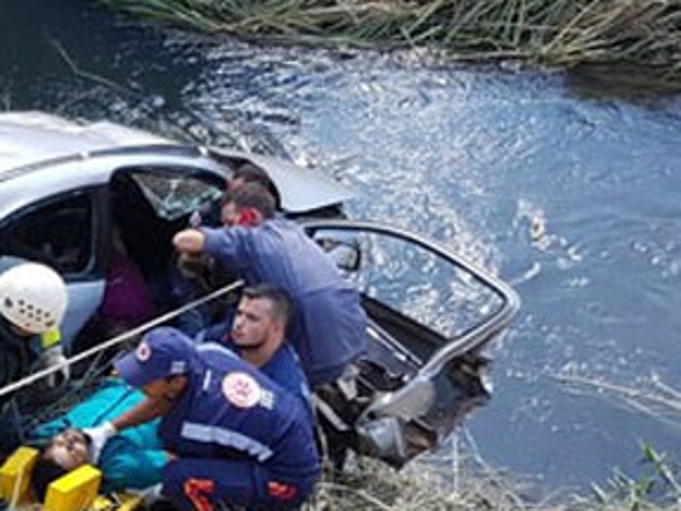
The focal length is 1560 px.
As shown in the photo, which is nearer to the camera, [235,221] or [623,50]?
[235,221]

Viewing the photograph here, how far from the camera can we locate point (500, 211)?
1156 cm

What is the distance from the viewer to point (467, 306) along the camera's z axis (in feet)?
33.7

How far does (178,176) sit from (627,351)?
153 inches

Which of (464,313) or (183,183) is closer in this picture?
(183,183)

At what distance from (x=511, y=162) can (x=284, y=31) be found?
8.90ft

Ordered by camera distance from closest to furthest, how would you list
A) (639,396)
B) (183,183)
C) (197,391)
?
(197,391) < (183,183) < (639,396)

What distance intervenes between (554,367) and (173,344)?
4311 mm

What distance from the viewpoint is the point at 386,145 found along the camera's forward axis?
1226 cm

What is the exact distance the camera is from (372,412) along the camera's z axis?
7.18 metres

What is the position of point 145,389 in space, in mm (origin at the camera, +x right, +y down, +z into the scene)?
(-772, 529, 6140)

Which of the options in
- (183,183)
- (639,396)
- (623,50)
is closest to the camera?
(183,183)

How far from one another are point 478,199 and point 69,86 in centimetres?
336

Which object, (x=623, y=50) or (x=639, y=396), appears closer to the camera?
(x=639, y=396)

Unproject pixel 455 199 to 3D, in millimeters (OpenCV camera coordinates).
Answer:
(838, -407, 11636)

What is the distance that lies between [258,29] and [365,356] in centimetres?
667

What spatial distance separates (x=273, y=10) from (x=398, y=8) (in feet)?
3.73

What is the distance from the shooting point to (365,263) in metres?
10.4

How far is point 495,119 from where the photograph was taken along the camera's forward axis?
12937mm

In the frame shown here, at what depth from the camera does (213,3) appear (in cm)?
1402

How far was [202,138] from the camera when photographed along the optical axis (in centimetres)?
1182

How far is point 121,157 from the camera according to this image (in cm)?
699

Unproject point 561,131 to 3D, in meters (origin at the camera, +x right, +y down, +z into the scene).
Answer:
(1.78, -1.00, 12.87)
